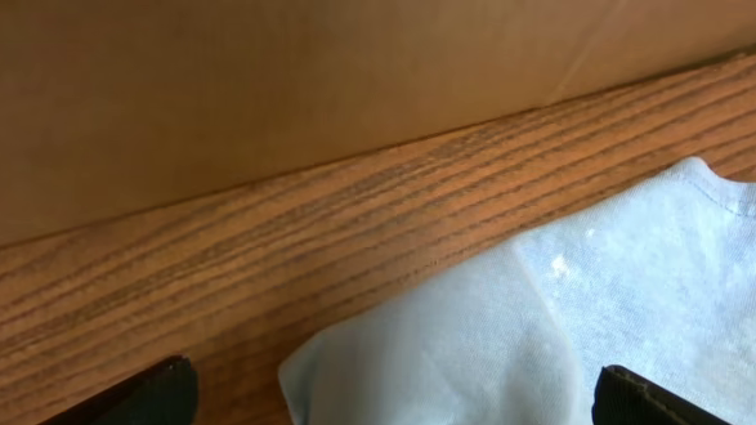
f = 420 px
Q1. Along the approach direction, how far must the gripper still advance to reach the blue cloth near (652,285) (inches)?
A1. 2.6 inches

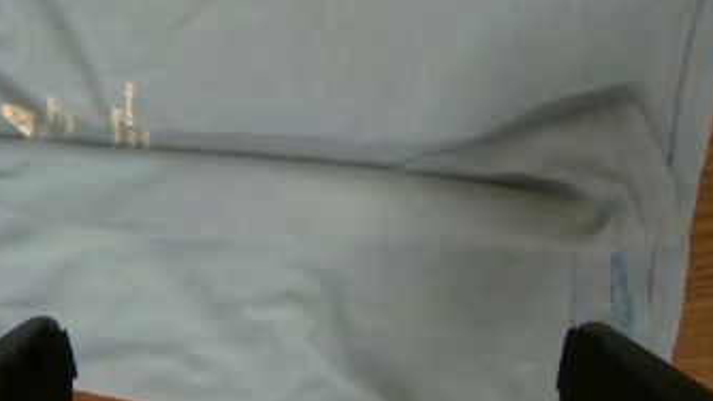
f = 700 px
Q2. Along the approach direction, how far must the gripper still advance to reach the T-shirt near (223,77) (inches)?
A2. 9.3 inches

